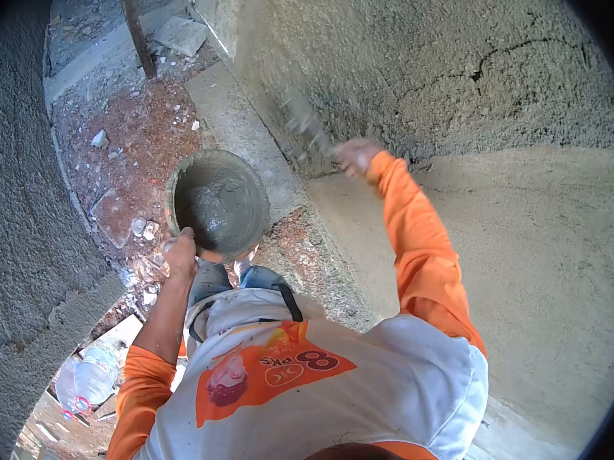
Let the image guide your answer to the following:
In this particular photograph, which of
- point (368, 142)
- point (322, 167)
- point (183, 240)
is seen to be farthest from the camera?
point (322, 167)

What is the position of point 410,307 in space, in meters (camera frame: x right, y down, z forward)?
(0.156, 0.114, 0.316)

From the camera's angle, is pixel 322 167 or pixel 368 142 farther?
pixel 322 167

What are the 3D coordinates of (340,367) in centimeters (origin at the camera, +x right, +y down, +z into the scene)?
(3.8, 14.7, 22.0)

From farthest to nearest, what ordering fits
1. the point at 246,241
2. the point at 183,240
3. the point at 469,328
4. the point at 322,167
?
1. the point at 322,167
2. the point at 246,241
3. the point at 183,240
4. the point at 469,328

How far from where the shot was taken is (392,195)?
1.335 ft

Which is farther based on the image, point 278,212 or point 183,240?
point 278,212

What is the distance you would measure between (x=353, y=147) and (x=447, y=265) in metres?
0.282

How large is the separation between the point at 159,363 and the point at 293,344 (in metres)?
0.212

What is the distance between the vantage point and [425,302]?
0.279m

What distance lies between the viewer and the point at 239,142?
112.3cm

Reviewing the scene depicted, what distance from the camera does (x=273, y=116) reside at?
3.320 feet

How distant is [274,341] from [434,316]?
0.211 meters

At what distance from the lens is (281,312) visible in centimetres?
42.8

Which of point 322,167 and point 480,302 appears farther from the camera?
point 322,167

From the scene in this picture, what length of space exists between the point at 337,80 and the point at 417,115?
0.795 feet

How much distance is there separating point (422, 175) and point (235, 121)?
97.5 cm

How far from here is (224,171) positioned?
0.552m

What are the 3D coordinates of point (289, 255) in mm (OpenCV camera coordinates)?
(-99, 140, 1302)

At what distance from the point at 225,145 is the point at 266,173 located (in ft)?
0.857

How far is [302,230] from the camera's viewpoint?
1292 millimetres

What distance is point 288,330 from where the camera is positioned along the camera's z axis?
328 mm

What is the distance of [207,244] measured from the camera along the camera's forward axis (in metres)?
0.580
